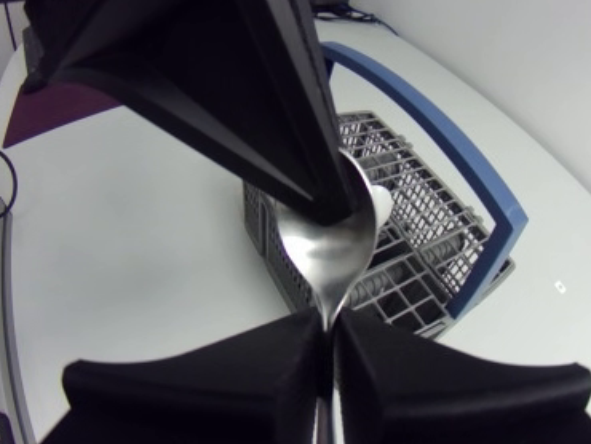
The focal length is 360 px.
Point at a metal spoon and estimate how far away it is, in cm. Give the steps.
Position in the image: (333, 249)
Endpoints: (292, 261), (375, 220)
Size in the image = sqrt((375 - 292)^2 + (261 - 220)^2) = 93 px
Physical size: about 2.5 cm
Depth = focal length * physical size / size in the image = 360 * 2.5 / 93 = 9.7 cm
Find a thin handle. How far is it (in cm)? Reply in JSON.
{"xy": [502, 205], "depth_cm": 17.2}
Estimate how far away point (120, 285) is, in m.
0.323
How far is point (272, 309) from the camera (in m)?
0.341
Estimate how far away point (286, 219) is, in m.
0.100
